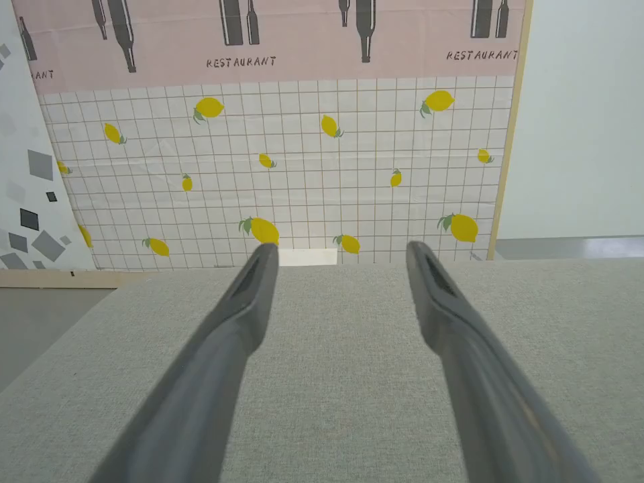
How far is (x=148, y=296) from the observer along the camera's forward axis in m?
0.440

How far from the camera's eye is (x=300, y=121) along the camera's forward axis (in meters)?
0.848

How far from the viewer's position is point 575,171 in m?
1.014

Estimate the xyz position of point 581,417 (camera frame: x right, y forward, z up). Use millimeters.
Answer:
(190, 231, -129)

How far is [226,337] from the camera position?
7.6 cm

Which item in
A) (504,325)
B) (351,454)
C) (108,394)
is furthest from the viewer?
(504,325)

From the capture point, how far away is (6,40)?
31.02 inches

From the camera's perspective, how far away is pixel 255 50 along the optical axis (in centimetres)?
77.9

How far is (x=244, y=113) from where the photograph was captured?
0.847 metres

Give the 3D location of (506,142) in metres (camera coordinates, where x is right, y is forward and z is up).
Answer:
(0.490, 0.841, 0.264)

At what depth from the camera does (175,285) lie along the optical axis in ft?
1.517

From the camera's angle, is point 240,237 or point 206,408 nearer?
point 206,408

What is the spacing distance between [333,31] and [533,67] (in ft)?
1.951

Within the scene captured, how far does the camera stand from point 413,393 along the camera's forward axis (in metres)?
0.263

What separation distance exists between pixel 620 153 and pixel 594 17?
16.79 inches

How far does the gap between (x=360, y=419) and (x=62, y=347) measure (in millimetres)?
341

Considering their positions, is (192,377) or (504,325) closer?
(192,377)

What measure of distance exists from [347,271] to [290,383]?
0.204m

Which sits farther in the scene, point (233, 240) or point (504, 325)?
point (233, 240)

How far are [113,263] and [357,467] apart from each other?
1143 mm

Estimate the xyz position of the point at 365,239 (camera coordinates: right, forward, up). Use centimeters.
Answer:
(13.4, 99.0, 0.7)

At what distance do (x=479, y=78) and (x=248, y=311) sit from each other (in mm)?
911

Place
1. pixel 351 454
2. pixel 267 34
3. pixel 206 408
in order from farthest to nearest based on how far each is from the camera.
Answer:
pixel 267 34 → pixel 351 454 → pixel 206 408
